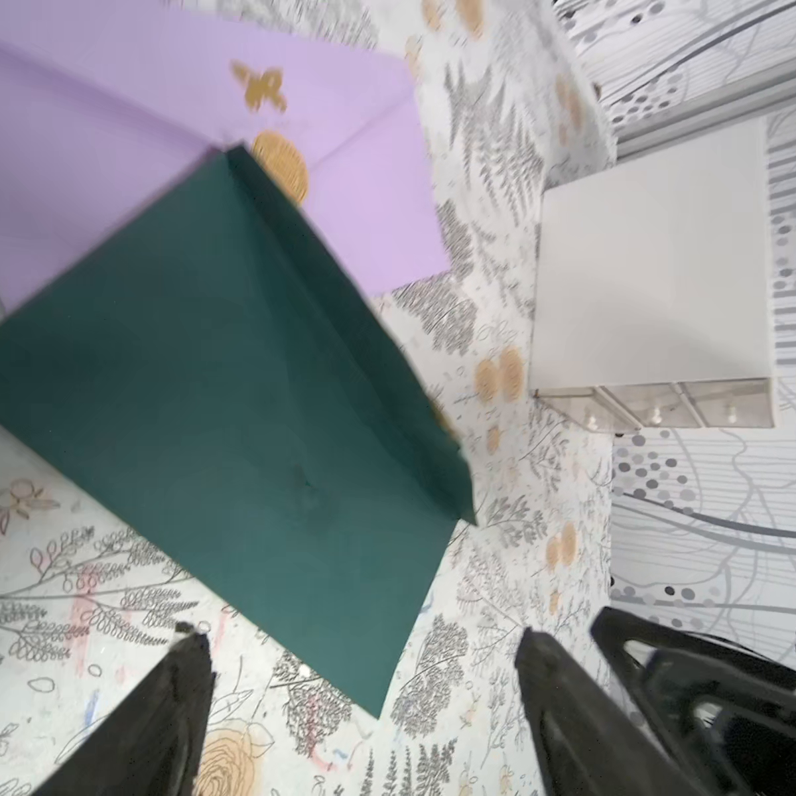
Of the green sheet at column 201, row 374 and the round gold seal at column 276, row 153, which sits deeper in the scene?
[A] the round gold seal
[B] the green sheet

[A] the round gold seal

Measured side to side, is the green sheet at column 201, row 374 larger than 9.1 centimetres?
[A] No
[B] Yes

[B] Yes

